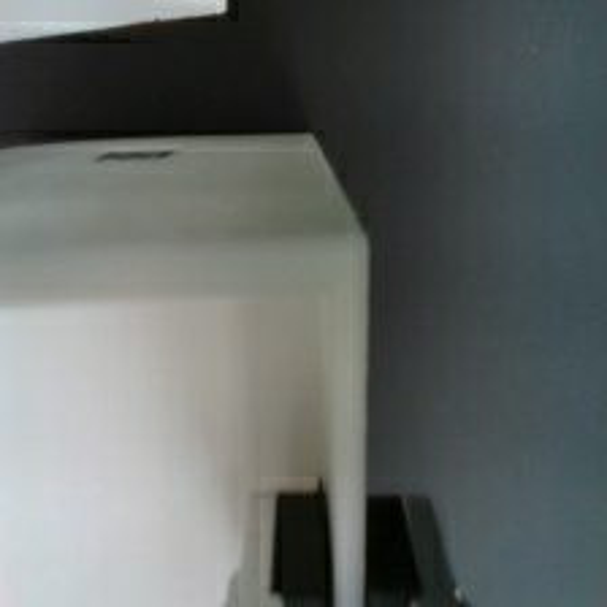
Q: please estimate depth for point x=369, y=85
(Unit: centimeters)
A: Approximately 17.1 centimeters
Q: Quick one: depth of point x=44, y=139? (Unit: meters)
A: Approximately 0.166 meters
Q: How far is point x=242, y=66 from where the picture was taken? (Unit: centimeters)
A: Approximately 16.7 centimeters
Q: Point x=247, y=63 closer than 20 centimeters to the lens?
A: Yep
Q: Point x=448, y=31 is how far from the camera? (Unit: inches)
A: Approximately 6.7 inches
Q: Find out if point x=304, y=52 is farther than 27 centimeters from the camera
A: Nope
